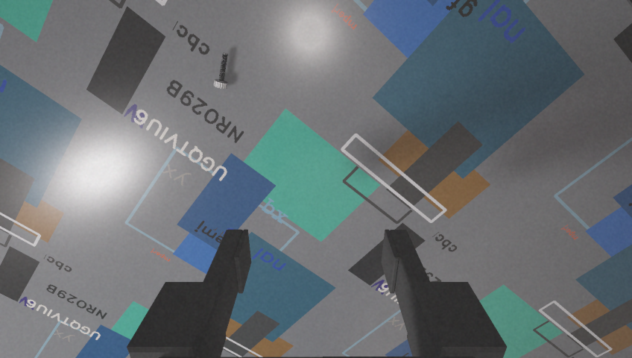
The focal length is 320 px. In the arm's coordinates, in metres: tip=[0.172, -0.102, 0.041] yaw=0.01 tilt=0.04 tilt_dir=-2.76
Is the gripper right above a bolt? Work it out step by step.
Bolt: at (221, 80)
Spot straight below the gripper: (319, 195)
Offset right in the picture ≈ -0.053 m
Offset up in the picture ≈ 0.072 m
Picture right, in the arm's axes = (cos(yaw), sin(yaw)) = (cos(0.01), sin(0.01)) = (1.000, 0.010)
Picture up, in the arm's axes = (-sin(yaw), cos(yaw)) = (-0.010, 1.000)
Move = offset right · picture right + offset up · picture up = -0.053 · (1.000, 0.010) + 0.072 · (-0.010, 1.000) = (-0.054, 0.071) m
New position = tip + move = (0.172, -0.102) + (-0.054, 0.071) = (0.118, -0.031) m
Distance to move = √((-0.054)² + 0.071²) = 0.089 m
Lined up (within 0.02 m)? 0.089 ≥ 0.02, so no
